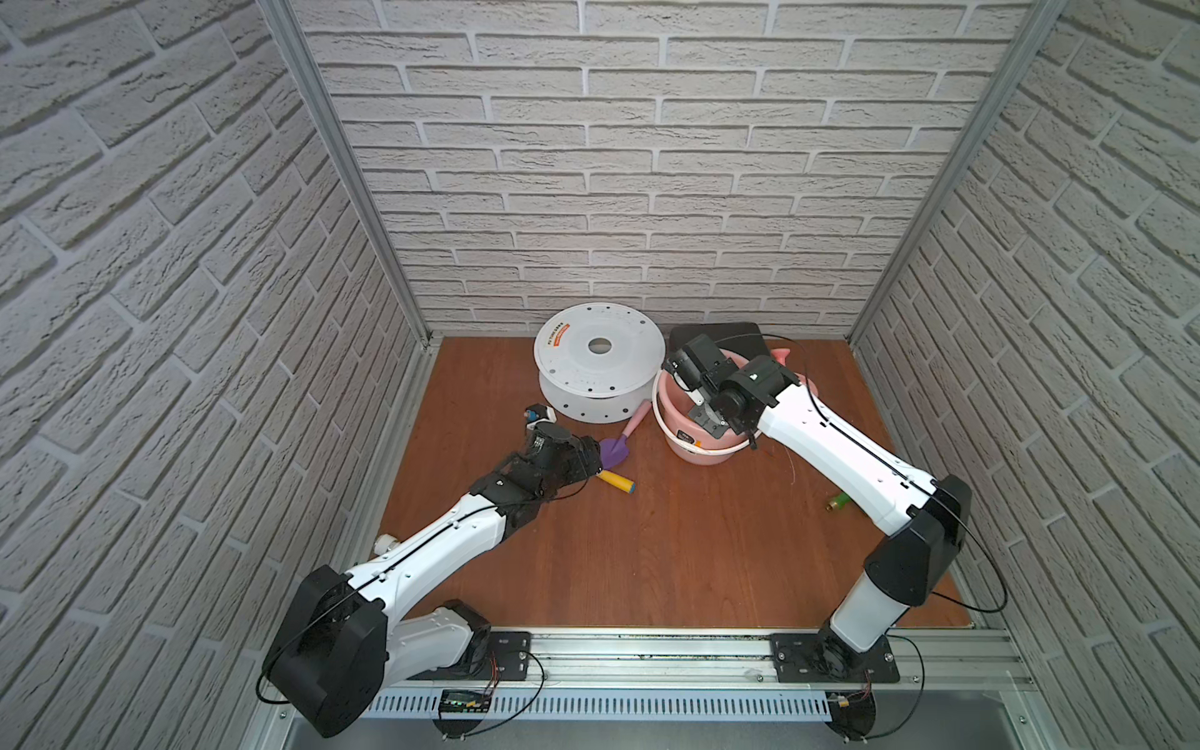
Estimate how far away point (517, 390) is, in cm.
110.6
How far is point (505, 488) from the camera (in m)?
0.61
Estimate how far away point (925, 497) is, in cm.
45.0
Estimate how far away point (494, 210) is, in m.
0.98
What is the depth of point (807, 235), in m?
1.04
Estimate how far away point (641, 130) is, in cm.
85.5
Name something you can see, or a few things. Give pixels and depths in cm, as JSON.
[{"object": "white cable spool", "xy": [595, 364], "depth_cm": 104.6}]
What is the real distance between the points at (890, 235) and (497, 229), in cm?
89.2
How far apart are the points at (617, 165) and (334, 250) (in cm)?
57.8
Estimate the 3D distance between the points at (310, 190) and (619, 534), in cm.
85.2
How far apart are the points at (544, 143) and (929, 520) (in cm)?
86.3
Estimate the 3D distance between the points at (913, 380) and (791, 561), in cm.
51.6
